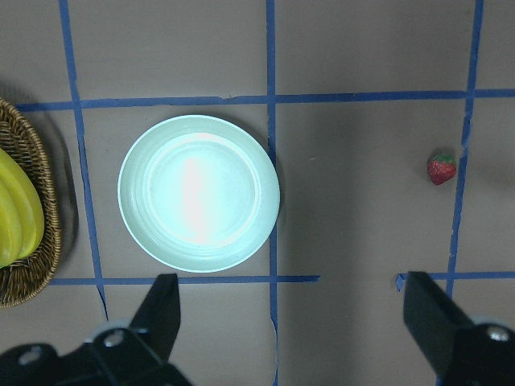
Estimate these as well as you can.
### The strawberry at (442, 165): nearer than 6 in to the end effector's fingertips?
no

